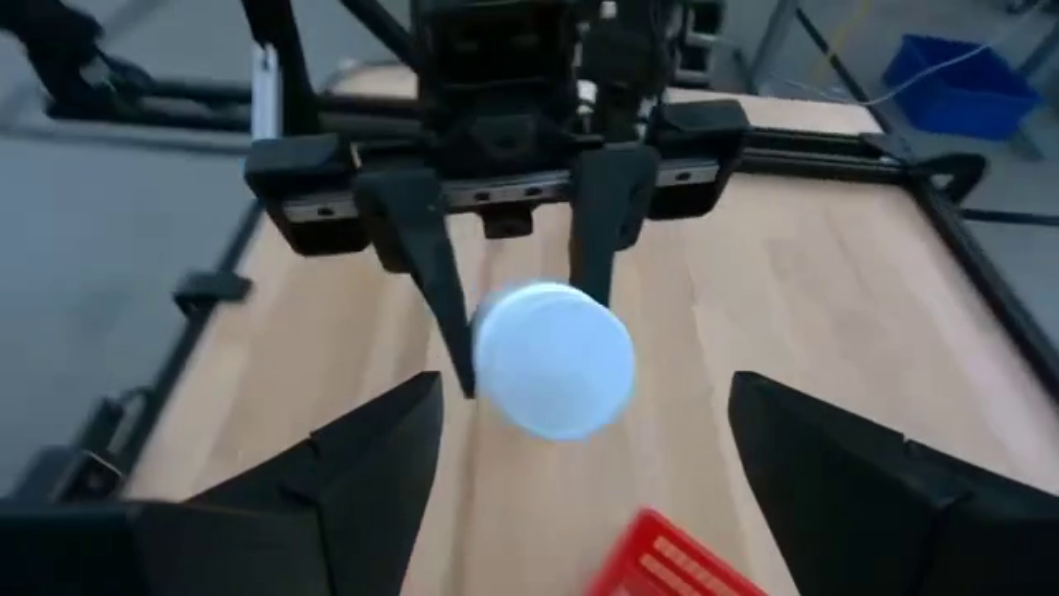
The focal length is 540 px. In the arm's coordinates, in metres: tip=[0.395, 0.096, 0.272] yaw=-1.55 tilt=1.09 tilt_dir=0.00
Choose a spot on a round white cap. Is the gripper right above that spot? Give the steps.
Round white cap: pixel (553, 345)
Spot straight below the gripper: (572, 442)
Offset right in the image ≈ -0.006 m
Offset up in the image ≈ 0.017 m
Image right, in the arm's axes = (cos(yaw), sin(yaw)) = (cos(-1.55), sin(-1.55)) = (0.021, -1.000)
Image up, in the arm's axes = (-sin(yaw), cos(yaw)) = (1.000, 0.021)
Move = offset right × image right + offset up × image up = -0.006 × (0.021, -1.000) + 0.017 × (1.000, 0.021) = (0.017, 0.006) m
Goal = tip + move = (0.395, 0.096) + (0.017, 0.006) = (0.412, 0.102) m
Distance to move = √(0.017² + 0.006²) = 0.018 m
Lined up (within 0.02 m)? 0.018 < 0.02, so yes
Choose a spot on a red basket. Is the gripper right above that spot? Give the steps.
Red basket: pixel (659, 563)
Spot straight below the gripper: (572, 442)
Offset right in the image ≈ 0.081 m
Offset up in the image ≈ 0.041 m (measured parallel to the ground, though from here the point appears below the landing spot)
Image right, in the arm's axes = (cos(yaw), sin(yaw)) = (cos(-1.55), sin(-1.55)) = (0.021, -1.000)
Image up, in the arm's axes = (-sin(yaw), cos(yaw)) = (1.000, 0.021)
Move = offset right × image right + offset up × image up = 0.081 × (0.021, -1.000) + 0.041 × (1.000, 0.021) = (0.043, -0.080) m
Goal = tip + move = (0.395, 0.096) + (0.043, -0.080) = (0.438, 0.016) m
Distance to move = √(0.043² + (-0.080)²) = 0.091 m
Lined up (within 0.02 m)? 0.091 ≥ 0.02, so no
